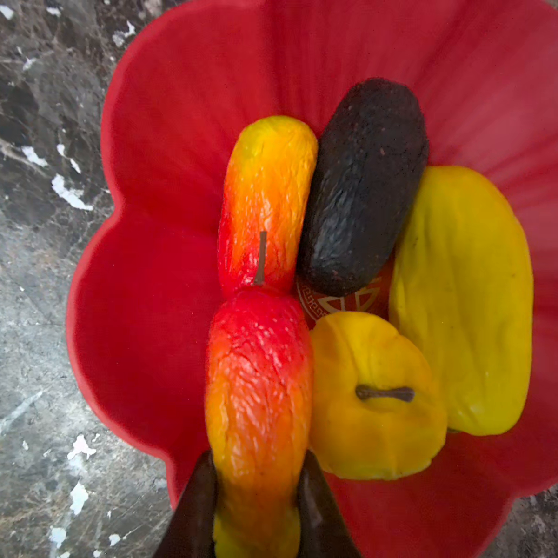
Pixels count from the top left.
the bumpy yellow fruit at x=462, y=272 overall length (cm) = 11.3
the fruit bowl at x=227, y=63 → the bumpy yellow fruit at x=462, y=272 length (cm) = 12.9
